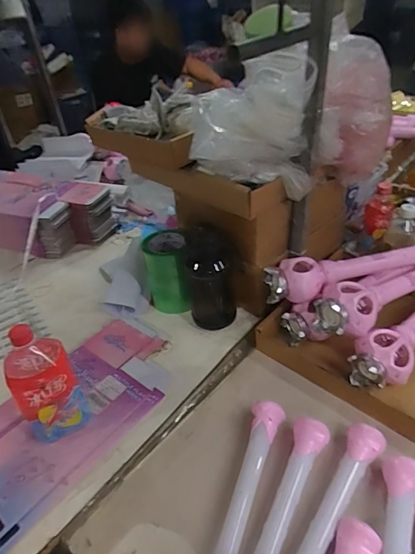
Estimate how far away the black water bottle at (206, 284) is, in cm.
79.3
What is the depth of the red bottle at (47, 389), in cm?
60.2
